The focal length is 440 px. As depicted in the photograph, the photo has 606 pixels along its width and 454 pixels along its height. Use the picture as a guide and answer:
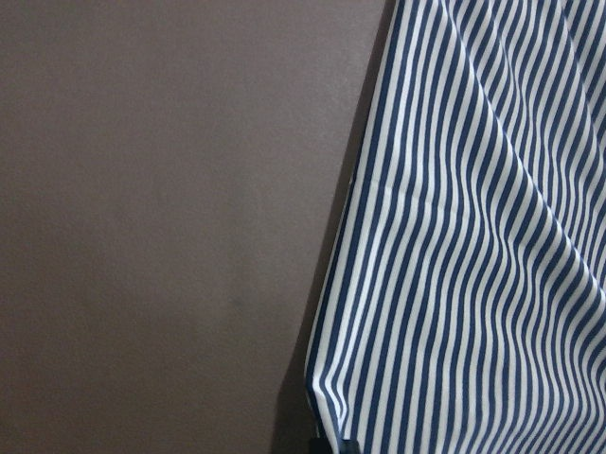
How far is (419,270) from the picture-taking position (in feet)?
0.60

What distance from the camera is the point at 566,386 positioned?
0.21 meters

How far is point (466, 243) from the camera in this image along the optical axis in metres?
0.19

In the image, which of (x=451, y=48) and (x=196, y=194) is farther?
(x=451, y=48)

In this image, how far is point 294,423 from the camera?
0.521 ft

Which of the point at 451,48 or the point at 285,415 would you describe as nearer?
the point at 285,415

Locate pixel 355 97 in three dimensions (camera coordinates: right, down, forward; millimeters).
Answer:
(22, -55, 183)

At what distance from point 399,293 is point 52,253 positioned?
0.12 meters

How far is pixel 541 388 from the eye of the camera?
0.652 ft

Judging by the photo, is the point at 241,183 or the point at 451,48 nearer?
the point at 241,183

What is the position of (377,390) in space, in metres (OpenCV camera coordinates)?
(0.028, 0.062, 0.169)

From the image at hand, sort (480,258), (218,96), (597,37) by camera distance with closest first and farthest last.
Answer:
1. (218,96)
2. (480,258)
3. (597,37)

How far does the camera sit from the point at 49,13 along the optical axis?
0.14 m

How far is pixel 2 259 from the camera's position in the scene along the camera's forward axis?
129mm

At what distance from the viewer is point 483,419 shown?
7.22 inches

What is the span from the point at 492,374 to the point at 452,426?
31 millimetres

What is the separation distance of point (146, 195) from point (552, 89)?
208 millimetres

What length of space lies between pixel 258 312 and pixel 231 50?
0.10 metres

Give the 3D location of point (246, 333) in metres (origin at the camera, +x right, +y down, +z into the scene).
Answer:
(-0.020, 0.037, 0.155)

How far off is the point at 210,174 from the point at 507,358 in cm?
15.1

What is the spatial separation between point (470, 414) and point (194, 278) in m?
0.13

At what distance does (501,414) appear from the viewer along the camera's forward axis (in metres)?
0.19

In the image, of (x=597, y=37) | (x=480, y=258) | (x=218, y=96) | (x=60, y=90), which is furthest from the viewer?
(x=597, y=37)
